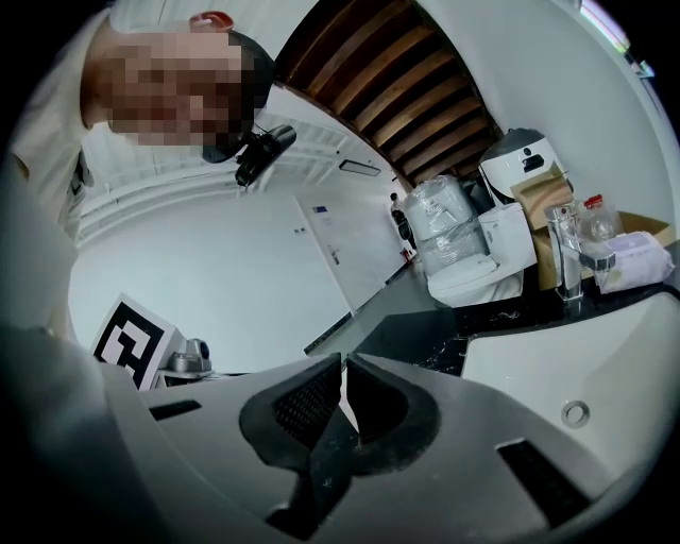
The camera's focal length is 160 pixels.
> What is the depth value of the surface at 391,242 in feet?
13.0 feet
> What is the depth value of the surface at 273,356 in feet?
5.7 feet
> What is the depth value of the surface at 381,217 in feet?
13.1 feet
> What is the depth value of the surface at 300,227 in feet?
7.9 feet
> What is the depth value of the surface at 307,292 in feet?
7.4 feet
